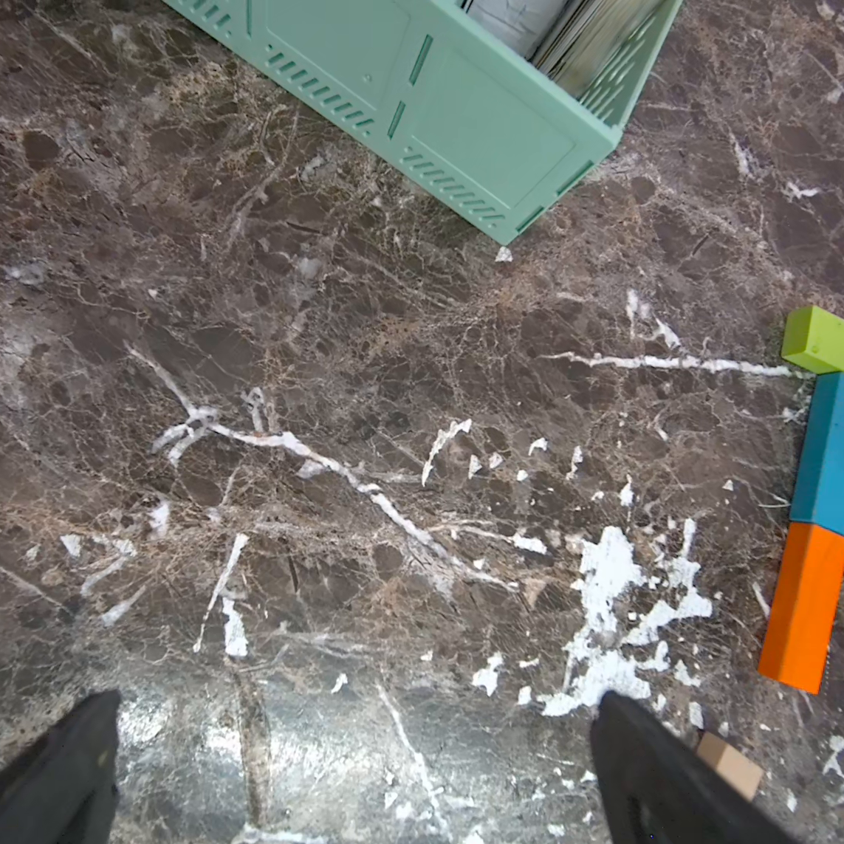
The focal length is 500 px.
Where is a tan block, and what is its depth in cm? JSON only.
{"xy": [735, 761], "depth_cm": 28.3}
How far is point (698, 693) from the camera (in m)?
0.29
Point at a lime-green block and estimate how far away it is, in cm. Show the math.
Pixel: (828, 345)
Opposite edges: (829, 372), (841, 318)
Span in pixels = √((841 − 829)² + (372 − 318)²) = 55 px
Physical span ≈ 3.3 cm
Distance from the camera = focal length × physical span / span in pixels = 500 × 3.3 / 55 = 30.0 cm
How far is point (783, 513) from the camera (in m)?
0.31
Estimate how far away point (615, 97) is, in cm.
21.4
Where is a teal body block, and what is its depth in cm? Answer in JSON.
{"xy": [842, 401], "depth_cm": 30.1}
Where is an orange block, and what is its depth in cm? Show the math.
Pixel: (813, 564)
Opposite edges: (787, 684), (823, 527)
Span in pixels = √((823 − 787)² + (684 − 527)²) = 161 px
Physical span ≈ 8.8 cm
Distance from the camera = focal length × physical span / span in pixels = 500 × 8.8 / 161 = 27.3 cm
